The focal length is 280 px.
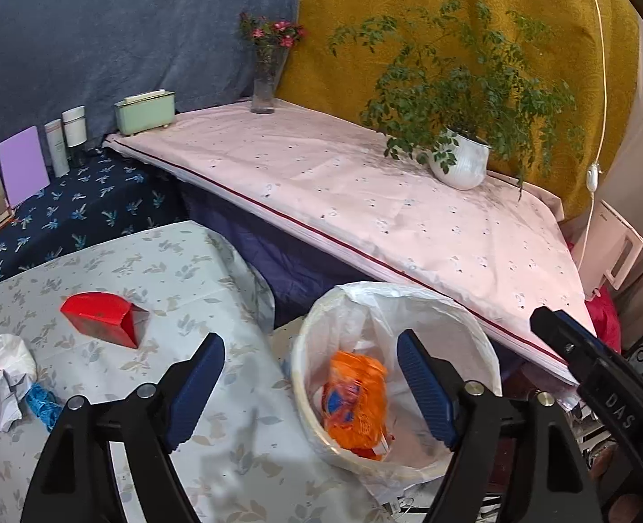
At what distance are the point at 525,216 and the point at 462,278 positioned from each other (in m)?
0.47

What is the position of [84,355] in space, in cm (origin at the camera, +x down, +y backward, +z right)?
(10.5, -20.3, -25.9)

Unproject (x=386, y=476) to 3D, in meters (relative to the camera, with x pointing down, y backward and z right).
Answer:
(0.176, -0.169, 0.056)

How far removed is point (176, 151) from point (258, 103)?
1.802 feet

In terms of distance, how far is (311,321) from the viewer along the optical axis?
11.33 inches

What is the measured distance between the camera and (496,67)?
39.3 centimetres

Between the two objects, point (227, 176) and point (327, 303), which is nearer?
point (327, 303)

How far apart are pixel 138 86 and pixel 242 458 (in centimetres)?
105.5

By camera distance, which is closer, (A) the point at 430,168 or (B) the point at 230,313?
(B) the point at 230,313

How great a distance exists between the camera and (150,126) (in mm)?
647

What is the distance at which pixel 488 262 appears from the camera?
394mm

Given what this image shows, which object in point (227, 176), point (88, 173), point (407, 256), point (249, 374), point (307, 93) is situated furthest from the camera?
point (307, 93)

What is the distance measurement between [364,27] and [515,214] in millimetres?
581

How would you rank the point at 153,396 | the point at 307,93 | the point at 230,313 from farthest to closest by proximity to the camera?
the point at 307,93 → the point at 230,313 → the point at 153,396

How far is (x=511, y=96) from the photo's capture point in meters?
0.53

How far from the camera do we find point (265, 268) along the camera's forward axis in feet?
2.44

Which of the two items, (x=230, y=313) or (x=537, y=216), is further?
(x=537, y=216)

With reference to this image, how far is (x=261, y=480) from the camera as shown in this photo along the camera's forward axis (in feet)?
0.55

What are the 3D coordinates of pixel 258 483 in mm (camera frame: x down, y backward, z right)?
(181, -164, -48)

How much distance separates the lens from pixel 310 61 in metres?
0.86

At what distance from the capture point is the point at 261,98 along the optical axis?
0.90 meters

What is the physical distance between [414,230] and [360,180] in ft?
0.57

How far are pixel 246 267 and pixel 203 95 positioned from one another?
0.84 metres
